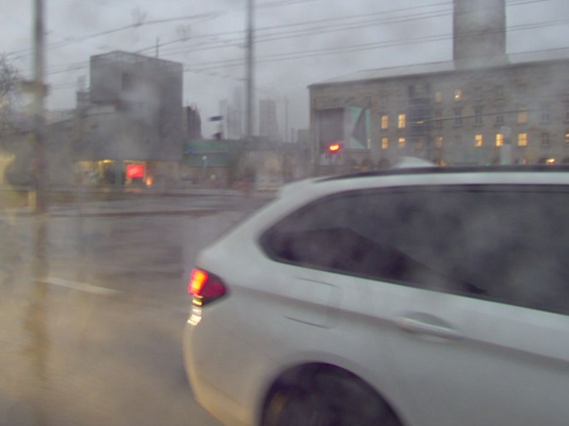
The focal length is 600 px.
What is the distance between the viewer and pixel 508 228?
97.4 inches

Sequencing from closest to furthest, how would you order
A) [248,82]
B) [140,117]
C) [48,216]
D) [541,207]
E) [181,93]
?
[541,207] < [48,216] < [248,82] < [140,117] < [181,93]

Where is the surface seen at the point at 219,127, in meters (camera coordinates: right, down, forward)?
(-3.08, -3.88, 27.45)

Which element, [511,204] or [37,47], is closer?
[511,204]

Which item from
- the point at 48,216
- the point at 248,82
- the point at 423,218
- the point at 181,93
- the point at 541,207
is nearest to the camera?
the point at 541,207

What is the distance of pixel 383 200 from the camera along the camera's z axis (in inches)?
101

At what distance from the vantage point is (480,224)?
238 centimetres

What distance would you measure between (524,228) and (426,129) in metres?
42.3

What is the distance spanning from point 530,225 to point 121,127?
5951 centimetres

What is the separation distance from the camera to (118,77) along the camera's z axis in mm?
58014

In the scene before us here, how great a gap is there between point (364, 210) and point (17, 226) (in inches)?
575

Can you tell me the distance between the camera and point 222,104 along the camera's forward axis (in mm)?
27282

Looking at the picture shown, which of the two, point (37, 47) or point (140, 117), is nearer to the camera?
point (37, 47)

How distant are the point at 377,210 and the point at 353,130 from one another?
201 feet

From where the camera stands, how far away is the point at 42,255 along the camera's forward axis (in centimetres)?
1832

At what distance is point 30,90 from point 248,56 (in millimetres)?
13256

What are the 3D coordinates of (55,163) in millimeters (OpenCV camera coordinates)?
(-25728, -5371, 64402)

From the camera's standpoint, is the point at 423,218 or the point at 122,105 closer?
the point at 423,218

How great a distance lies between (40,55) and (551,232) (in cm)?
1853

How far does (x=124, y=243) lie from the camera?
11.5 metres

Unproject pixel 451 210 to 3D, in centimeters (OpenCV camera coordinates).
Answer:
(64, -1, 243)

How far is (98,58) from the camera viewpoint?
59.3 m

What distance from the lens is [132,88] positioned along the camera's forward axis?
59.5 meters
